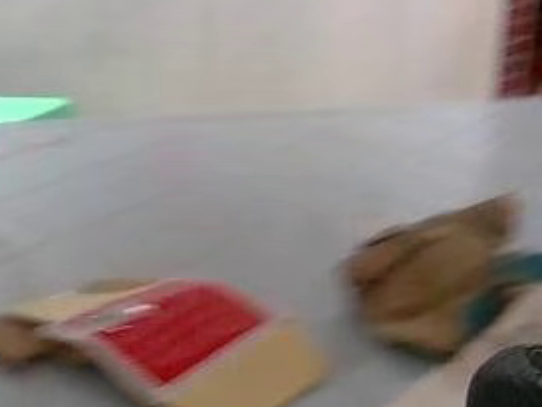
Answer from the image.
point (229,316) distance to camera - 15.7 inches
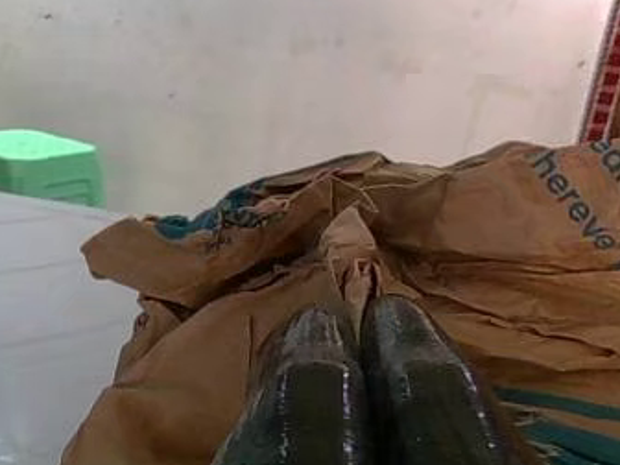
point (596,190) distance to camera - 4.9 inches
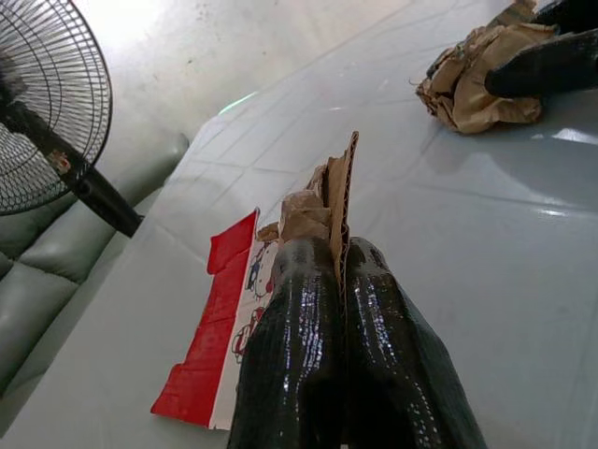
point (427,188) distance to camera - 8.0 inches
